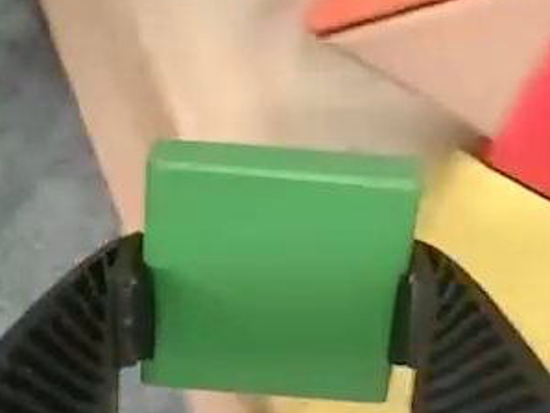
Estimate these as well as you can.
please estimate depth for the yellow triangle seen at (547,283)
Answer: 156 mm.
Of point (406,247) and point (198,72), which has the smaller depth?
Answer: Point (406,247).
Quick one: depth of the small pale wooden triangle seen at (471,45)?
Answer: 137 mm.
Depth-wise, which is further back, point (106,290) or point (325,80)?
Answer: Point (325,80).
